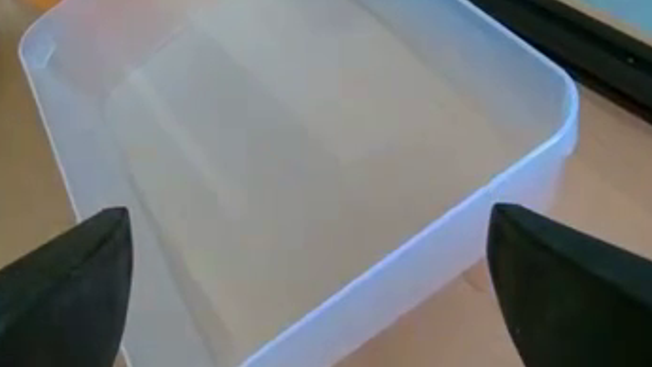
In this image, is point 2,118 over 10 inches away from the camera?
Yes
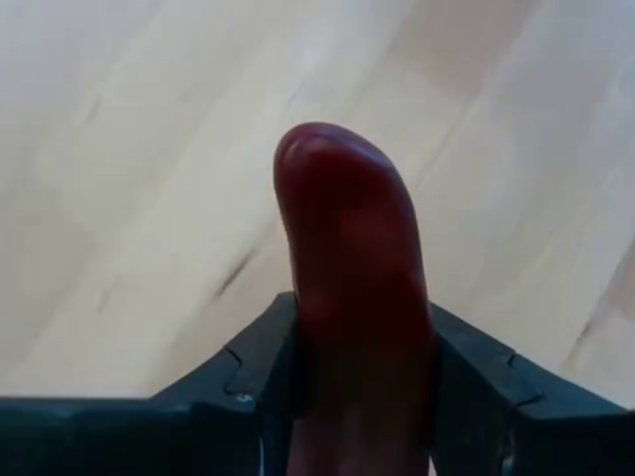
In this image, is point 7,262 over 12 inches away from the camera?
No
